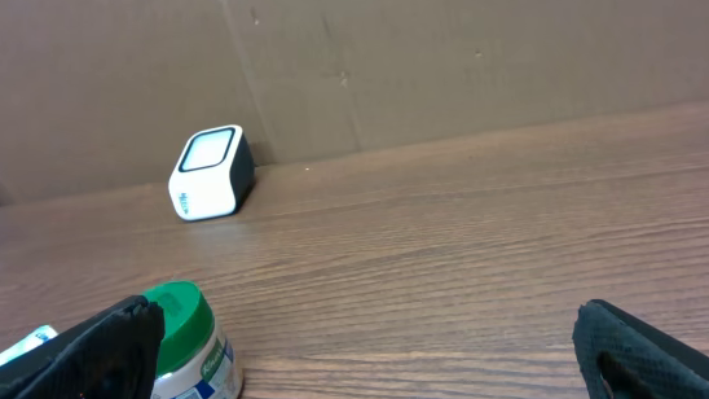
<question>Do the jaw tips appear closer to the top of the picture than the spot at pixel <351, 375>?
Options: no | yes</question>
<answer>yes</answer>
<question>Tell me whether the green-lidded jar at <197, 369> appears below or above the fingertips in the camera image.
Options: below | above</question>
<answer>below</answer>
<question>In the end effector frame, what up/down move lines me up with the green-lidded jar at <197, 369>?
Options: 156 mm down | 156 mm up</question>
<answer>156 mm down</answer>
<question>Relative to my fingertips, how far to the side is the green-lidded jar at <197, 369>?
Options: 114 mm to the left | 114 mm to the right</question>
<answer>114 mm to the left</answer>
